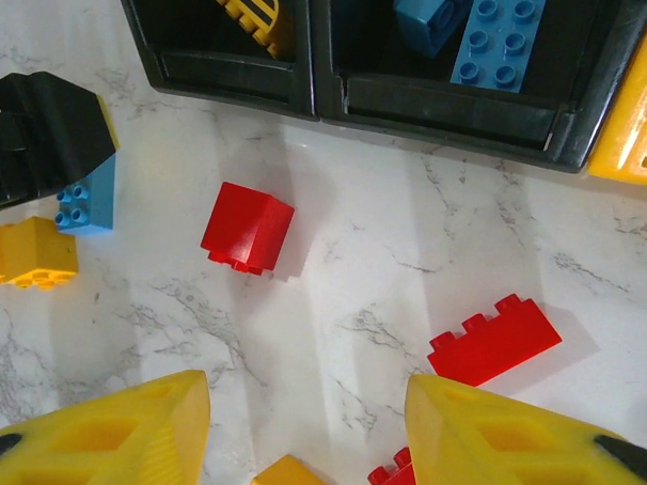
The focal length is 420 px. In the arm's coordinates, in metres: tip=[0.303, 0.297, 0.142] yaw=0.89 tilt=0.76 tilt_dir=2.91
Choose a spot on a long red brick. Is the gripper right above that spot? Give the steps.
Long red brick: pixel (493, 339)
Where the gripper would land: (405, 362)
Offset right in the image ≈ 0.040 m
Offset up in the image ≈ 0.011 m
Image right, in the arm's axes = (cos(yaw), sin(yaw)) = (cos(0.89), sin(0.89)) = (0.629, 0.777)
Image up, in the arm's axes = (-sin(yaw), cos(yaw)) = (-0.777, 0.629)
Move = offset right * image right + offset up * image up = 0.040 * (0.629, 0.777) + 0.011 * (-0.777, 0.629) = (0.017, 0.038) m
New position = tip + move = (0.303, 0.297) + (0.017, 0.038) = (0.320, 0.335) m
Distance to move = sqrt(0.017^2 + 0.038^2) = 0.042 m
Lined up (within 0.02 m)? 0.042 >= 0.02, so no
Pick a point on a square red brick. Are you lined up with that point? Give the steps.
Square red brick: pixel (247, 229)
Where the gripper would land: (405, 362)
Offset right in the image ≈ -0.072 m
Offset up in the image ≈ 0.065 m
Image right, in the arm's axes = (cos(yaw), sin(yaw)) = (cos(0.89), sin(0.89)) = (0.629, 0.777)
Image up, in the arm's axes = (-sin(yaw), cos(yaw)) = (-0.777, 0.629)
Move = offset right * image right + offset up * image up = -0.072 * (0.629, 0.777) + 0.065 * (-0.777, 0.629) = (-0.096, -0.015) m
New position = tip + move = (0.303, 0.297) + (-0.096, -0.015) = (0.207, 0.282) m
Distance to move = sqrt((-0.096)^2 + (-0.015)^2) = 0.097 m
Lined up (within 0.02 m)? 0.097 >= 0.02, so no
